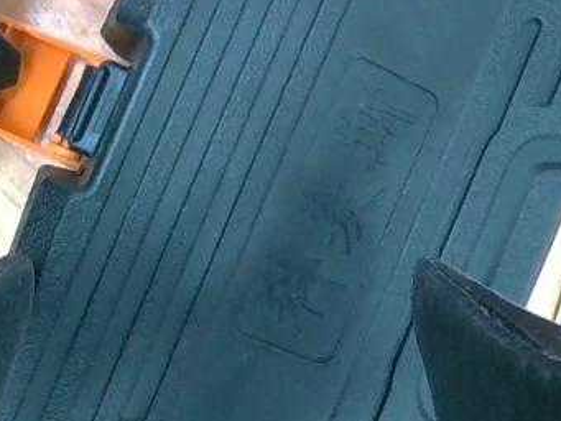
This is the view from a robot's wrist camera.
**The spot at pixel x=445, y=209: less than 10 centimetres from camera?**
no

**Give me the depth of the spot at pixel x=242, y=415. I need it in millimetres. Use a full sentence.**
Looking through the camera, the spot at pixel x=242, y=415 is about 167 millimetres away.

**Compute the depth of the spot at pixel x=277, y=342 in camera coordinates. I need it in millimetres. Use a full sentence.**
The spot at pixel x=277, y=342 lies at roughly 169 millimetres from the camera.

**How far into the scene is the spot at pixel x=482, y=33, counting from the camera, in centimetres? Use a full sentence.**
In this image, the depth of the spot at pixel x=482, y=33 is roughly 18 centimetres.

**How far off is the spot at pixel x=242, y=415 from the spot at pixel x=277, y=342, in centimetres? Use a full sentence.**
The 3D distance between the spot at pixel x=277, y=342 and the spot at pixel x=242, y=415 comes to 2 centimetres.

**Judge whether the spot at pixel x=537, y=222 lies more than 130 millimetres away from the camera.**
yes

